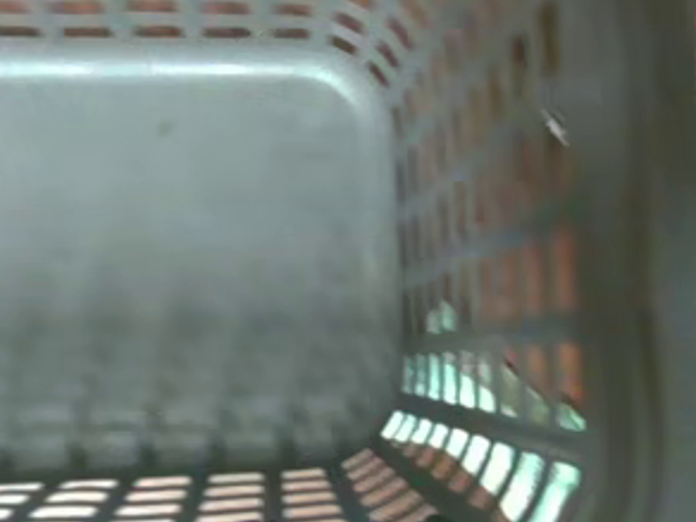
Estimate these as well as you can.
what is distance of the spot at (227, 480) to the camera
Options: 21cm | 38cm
38cm
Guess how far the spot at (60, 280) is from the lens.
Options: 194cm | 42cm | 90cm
42cm
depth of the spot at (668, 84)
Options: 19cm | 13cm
19cm
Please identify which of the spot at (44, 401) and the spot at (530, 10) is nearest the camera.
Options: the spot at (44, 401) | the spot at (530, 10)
the spot at (530, 10)
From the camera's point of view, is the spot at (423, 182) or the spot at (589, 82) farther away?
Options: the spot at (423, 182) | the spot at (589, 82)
the spot at (423, 182)
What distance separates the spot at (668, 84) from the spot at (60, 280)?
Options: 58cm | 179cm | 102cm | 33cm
33cm
